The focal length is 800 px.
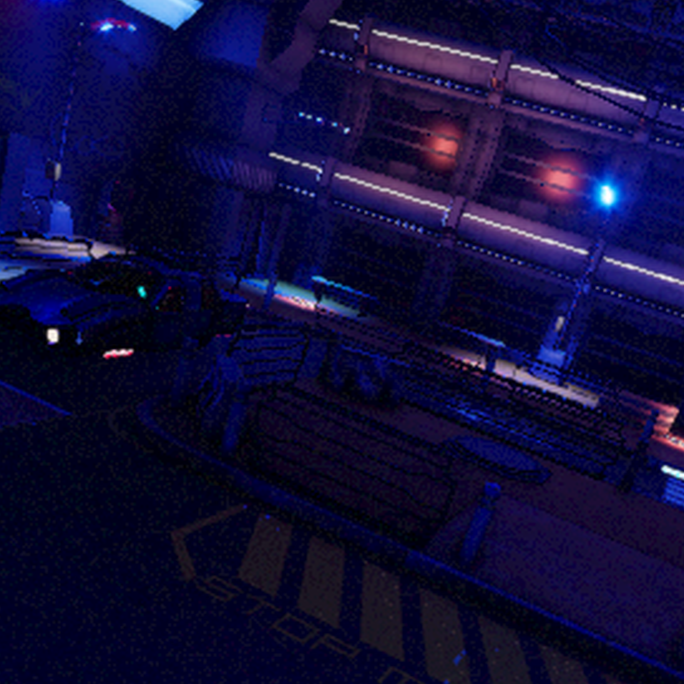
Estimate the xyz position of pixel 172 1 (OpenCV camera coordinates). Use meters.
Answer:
(-5.21, -10.17, 27.52)

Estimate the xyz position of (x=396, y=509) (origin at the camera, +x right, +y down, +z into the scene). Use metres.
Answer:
(0.69, 2.12, 9.84)

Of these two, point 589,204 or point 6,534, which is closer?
point 6,534

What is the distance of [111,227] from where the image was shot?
2734 cm

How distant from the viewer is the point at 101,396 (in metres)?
12.5

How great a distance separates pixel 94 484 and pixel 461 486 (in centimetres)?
593

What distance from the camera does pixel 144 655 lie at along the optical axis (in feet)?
20.5

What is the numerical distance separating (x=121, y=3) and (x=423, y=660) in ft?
78.8

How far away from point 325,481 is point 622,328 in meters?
19.4

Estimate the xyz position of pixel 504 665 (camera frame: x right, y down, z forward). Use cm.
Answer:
(167, 331, 774)

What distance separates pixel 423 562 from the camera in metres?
9.35

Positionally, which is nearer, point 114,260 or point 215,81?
point 114,260

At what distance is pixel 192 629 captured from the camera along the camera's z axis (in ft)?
22.4

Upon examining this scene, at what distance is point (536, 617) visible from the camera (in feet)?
28.8

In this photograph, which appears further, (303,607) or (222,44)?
(222,44)

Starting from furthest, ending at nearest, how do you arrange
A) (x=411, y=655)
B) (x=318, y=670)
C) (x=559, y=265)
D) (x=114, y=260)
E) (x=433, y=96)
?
(x=433, y=96), (x=559, y=265), (x=114, y=260), (x=411, y=655), (x=318, y=670)

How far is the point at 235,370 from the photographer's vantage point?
1199 cm

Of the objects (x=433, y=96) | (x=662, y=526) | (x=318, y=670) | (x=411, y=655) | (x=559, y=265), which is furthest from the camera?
(x=433, y=96)

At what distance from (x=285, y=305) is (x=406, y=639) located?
18937 millimetres

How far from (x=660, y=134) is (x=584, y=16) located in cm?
446

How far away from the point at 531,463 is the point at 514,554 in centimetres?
485

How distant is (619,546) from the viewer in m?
12.0

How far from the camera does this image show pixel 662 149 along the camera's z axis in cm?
2635
